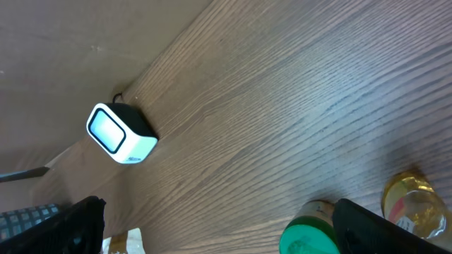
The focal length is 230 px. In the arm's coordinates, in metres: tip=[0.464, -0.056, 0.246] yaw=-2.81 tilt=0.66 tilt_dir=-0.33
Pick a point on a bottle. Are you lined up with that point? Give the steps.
Bottle: at (414, 210)
Where the gripper would land if it went straight down: (323, 146)
Offset right in the image ≈ 0.088 m
Offset up in the image ≈ -0.042 m
Image right, in the arm's axes = (cos(yaw), sin(yaw)) = (cos(-2.81), sin(-2.81)) = (-0.946, -0.326)
Image up, in the arm's axes = (-sin(yaw), cos(yaw)) = (0.326, -0.946)
Move = offset right × image right + offset up × image up = 0.088 × (-0.946, -0.326) + (-0.042) × (0.326, -0.946) = (-0.097, 0.011) m
New position = tip + move = (0.464, -0.056) + (-0.097, 0.011) = (0.367, -0.045) m
Distance to move = √((-0.097)² + 0.011²) = 0.098 m
Lined up (within 0.02 m)? 0.098 ≥ 0.02, so no
